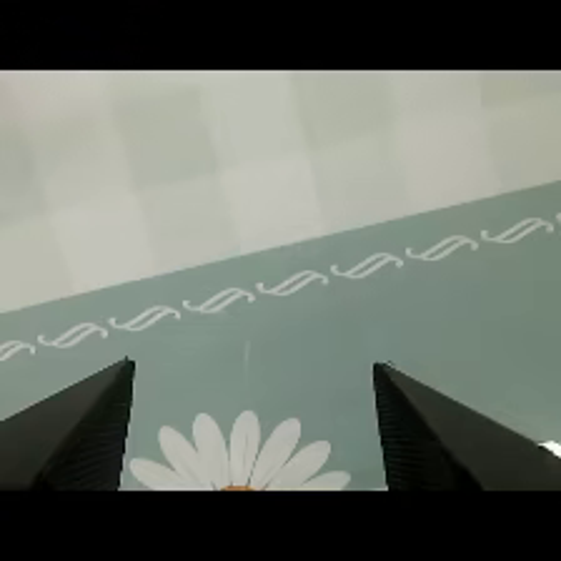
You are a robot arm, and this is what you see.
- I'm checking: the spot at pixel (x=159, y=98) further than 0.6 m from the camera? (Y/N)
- N
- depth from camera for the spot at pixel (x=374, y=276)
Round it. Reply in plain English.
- From the viewpoint of this photo, the spot at pixel (x=374, y=276) is 0.28 m away.
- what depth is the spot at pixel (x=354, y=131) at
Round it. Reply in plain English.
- The distance between the camera and the spot at pixel (x=354, y=131) comes out to 0.27 m.
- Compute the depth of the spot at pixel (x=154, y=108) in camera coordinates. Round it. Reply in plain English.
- The spot at pixel (x=154, y=108) sits 0.26 m from the camera.
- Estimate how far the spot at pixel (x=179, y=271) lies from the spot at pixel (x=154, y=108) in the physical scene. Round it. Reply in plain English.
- The spot at pixel (x=154, y=108) and the spot at pixel (x=179, y=271) sit about 0.07 m from each other.
